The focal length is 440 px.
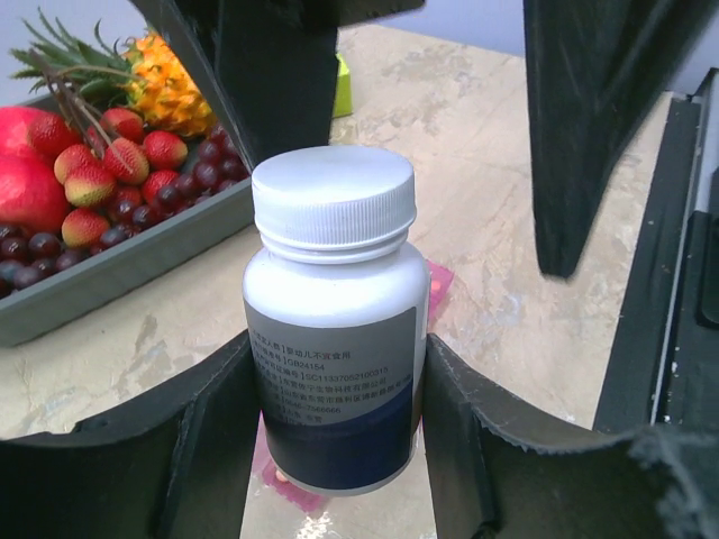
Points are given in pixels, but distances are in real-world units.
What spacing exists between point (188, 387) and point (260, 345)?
21 mm

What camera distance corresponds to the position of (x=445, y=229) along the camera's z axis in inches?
15.86

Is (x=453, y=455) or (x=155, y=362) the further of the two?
(x=155, y=362)

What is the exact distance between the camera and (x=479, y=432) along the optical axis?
7.5cm

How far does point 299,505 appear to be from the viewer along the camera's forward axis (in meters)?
0.260

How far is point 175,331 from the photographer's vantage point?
348 mm

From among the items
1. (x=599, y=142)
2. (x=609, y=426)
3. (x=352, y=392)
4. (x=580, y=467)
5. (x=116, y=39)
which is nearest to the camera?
(x=580, y=467)

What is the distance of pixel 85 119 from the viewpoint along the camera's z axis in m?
0.381

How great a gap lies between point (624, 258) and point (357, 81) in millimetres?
375

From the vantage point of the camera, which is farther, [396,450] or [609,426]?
[609,426]

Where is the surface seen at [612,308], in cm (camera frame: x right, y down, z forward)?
(19.8, 2.8, 34.9)

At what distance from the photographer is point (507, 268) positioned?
1.231ft

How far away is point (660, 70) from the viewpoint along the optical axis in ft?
0.287

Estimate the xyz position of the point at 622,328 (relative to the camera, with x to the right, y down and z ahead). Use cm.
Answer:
(20.0, 4.3, 33.9)

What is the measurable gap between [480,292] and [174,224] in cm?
24.8

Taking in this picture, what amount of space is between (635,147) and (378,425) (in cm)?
48.3

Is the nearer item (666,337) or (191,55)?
(191,55)

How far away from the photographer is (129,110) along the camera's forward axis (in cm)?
42.1

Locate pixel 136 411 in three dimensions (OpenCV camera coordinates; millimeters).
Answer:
(-43, 26, 82)

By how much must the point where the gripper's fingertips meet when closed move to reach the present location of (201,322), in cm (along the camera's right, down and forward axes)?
(-12.5, 1.6, 20.4)

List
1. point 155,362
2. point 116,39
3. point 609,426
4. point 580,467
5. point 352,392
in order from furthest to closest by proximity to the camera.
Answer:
point 116,39, point 155,362, point 609,426, point 352,392, point 580,467

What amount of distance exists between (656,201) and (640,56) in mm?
407

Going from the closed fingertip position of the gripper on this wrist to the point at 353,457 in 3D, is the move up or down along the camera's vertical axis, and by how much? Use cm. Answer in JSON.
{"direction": "down", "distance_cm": 2.6}

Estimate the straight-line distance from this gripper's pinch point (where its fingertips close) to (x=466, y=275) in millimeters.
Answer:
244

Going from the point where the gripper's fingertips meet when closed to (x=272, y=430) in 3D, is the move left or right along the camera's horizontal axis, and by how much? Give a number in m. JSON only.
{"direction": "left", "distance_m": 0.019}

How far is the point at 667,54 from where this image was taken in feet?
0.284

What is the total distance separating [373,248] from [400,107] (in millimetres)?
464
